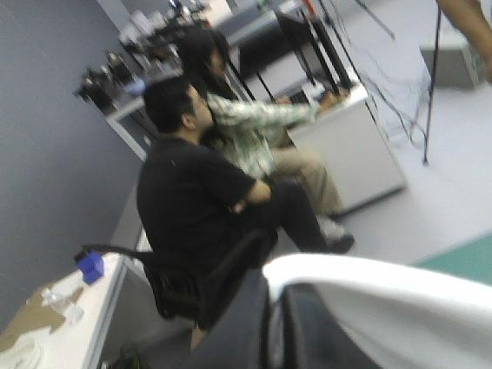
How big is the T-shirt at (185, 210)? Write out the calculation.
Actual size ≈ 44.6 cm
Opposite edges: (167, 250), (214, 151)
Apparent size = √((214 - 167)² + (250 - 151)²) = 110 px
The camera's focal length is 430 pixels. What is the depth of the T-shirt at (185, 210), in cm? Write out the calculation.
Depth = focal length × actual size / apparent size = 430 × 44.6 / 110 = 174.3 cm
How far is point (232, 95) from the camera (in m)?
2.191
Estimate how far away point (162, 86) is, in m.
1.667
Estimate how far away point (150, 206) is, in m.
1.662
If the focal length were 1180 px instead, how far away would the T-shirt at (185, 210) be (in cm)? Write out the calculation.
Depth = focal length × actual size / apparent size = 1180 × 44.6 / 110 = 478.4 cm
